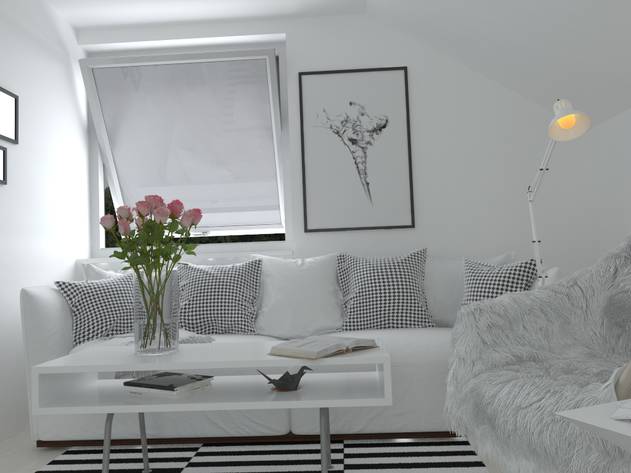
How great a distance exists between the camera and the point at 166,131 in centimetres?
383

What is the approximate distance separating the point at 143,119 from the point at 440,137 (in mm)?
2036

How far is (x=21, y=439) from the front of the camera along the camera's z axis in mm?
2754

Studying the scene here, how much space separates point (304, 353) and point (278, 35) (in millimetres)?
2594

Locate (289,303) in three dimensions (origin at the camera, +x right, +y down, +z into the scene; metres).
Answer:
(-0.14, 0.37, 3.00)

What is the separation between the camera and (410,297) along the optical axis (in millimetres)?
2954

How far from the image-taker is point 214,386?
2.07 m

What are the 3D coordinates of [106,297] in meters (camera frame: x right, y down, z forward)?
(-1.11, 0.32, 2.90)

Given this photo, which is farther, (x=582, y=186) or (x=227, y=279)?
(x=582, y=186)

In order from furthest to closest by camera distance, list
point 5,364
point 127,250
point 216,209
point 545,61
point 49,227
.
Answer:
point 216,209
point 49,227
point 545,61
point 5,364
point 127,250

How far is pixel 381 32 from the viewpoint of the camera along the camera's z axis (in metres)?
3.64

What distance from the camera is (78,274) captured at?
3610 mm

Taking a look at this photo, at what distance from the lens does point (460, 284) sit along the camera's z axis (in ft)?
9.85

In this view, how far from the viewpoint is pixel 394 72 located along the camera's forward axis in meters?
3.62

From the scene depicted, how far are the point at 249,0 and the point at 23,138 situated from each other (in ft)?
5.16

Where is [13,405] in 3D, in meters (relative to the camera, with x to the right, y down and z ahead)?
(-1.57, 0.88, 2.85)

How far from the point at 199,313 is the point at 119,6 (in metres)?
2.00

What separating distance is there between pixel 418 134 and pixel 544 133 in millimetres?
816

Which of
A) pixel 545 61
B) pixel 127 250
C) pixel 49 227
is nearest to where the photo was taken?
pixel 127 250

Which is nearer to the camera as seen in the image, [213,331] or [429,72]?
[213,331]

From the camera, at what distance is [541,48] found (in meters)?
2.94

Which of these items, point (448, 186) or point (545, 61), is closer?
point (545, 61)

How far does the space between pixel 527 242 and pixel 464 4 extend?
1.52 metres
